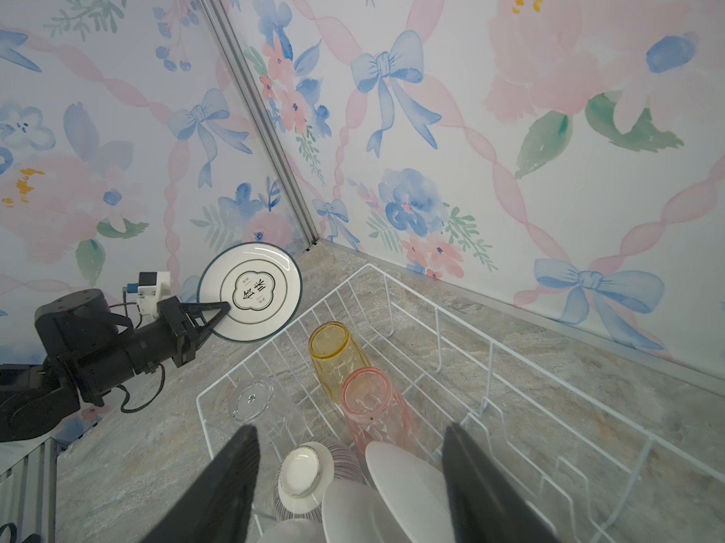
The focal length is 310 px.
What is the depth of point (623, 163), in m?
0.33
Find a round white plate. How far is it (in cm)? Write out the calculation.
Location: (254, 279)
Endpoints: (229, 248), (273, 333)
Span in the image = √((273 − 229)² + (333 − 248)²) = 96 px
Physical span ≈ 17.4 cm
Depth = focal length × physical span ÷ span in the image = 310 × 17.4 ÷ 96 = 56.2 cm
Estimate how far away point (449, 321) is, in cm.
54.3
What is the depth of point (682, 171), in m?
0.30
